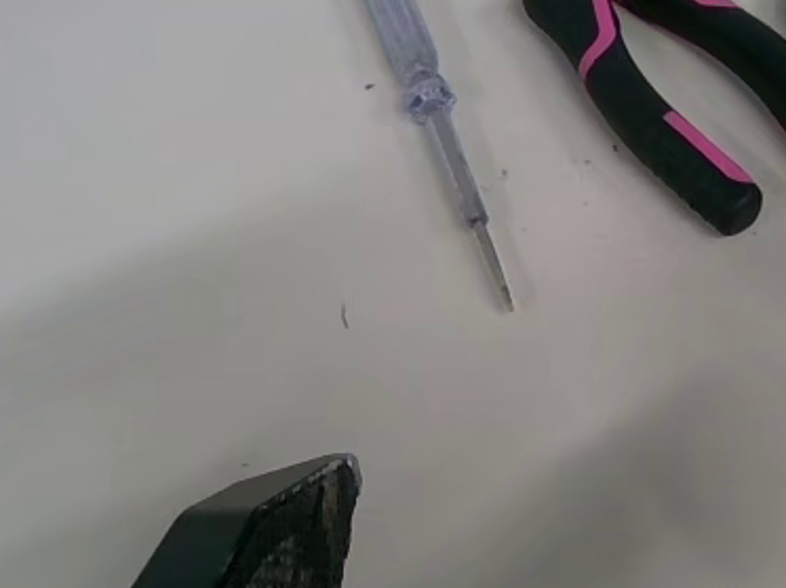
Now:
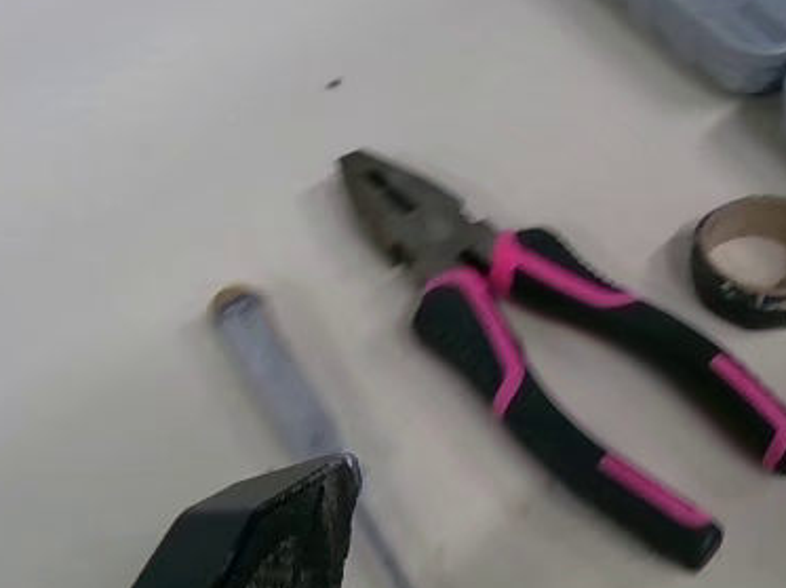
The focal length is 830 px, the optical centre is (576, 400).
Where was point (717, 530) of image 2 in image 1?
[757, 190]
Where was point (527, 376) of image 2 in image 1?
[617, 41]
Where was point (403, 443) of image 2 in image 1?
[492, 87]
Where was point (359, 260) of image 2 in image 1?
out of view
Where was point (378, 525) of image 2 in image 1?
[454, 135]
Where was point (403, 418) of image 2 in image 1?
[497, 68]
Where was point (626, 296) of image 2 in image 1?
[727, 1]
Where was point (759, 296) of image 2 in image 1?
out of view
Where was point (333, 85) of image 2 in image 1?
out of view
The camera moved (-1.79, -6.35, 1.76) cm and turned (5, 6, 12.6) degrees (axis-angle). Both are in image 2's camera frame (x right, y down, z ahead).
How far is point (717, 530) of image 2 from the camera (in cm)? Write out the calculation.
Same point in image 1: (757, 190)
Lens distortion: small
Without the rotation = (757, 190) rotated by (-5, -6, -12.6) degrees = (625, 244)
Parallax in y = 244 − 530 = -286 px
Pixels from centre = 244 − 400 = -156 px
Depth = (focal length × move down − pixels from centre × move ahead) / parallax = (830 × (-6.35) − (-156) × 1.76) / (-286) = (-5270.5 − (-274.56)) / (-286) = -4995.94 / (-286) = 17.5 cm
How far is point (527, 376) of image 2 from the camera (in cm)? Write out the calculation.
Same point in image 1: (617, 41)
Lens distortion: small
Without the rotation = (617, 41) rotated by (-5, -6, -12.6) degrees = (461, 131)
Parallax in y = 131 − 376 = -245 px
Pixels from centre = 131 − 400 = -269 px
Depth = (focal length × move down − pixels from centre × move ahead) / parallax = (830 × (-6.35) − (-269) × 1.76) / (-245) = (-5270.5 − (-473.44)) / (-245) = -4797.06 / (-245) = 19.6 cm
